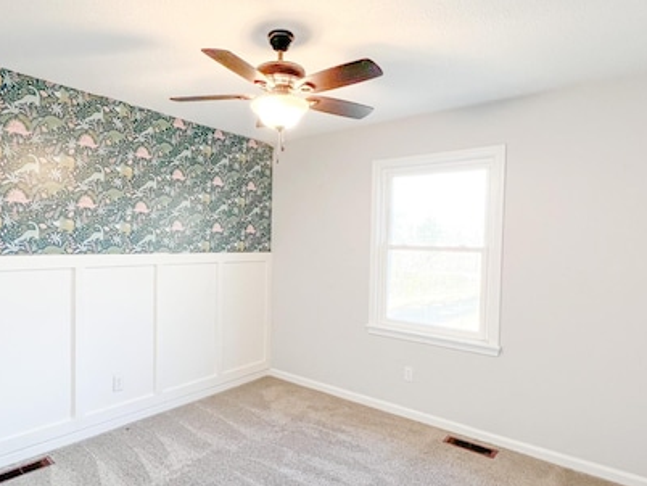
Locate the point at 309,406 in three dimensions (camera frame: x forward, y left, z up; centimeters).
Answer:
(382, 13, -143)

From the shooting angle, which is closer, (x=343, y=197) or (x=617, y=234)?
(x=617, y=234)

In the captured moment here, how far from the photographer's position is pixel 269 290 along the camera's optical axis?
15.2 ft

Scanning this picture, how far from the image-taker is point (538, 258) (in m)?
3.15

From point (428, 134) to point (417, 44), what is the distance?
1293 millimetres

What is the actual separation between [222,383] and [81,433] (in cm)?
134

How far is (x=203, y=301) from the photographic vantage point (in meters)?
3.95

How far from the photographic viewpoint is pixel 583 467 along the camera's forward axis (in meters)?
2.95

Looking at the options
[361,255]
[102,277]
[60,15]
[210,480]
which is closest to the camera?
[60,15]

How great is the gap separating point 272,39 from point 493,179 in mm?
1956

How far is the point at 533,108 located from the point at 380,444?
102 inches

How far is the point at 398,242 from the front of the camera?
3.89m

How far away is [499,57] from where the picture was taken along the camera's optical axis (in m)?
2.58

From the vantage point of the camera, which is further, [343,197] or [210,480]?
[343,197]

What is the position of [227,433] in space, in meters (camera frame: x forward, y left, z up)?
(3.21, 0.72, -1.42)

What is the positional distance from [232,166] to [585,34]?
2.90 m

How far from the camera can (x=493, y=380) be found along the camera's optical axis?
3.32 m

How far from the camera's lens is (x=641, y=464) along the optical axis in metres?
2.79

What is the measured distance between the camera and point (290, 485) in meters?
2.59

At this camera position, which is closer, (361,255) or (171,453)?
(171,453)

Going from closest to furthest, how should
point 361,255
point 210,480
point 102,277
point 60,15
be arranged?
point 60,15 → point 210,480 → point 102,277 → point 361,255

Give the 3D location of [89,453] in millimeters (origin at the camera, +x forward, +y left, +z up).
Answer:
(2827, 1582, -1414)

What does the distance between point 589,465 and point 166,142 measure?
3.83 m
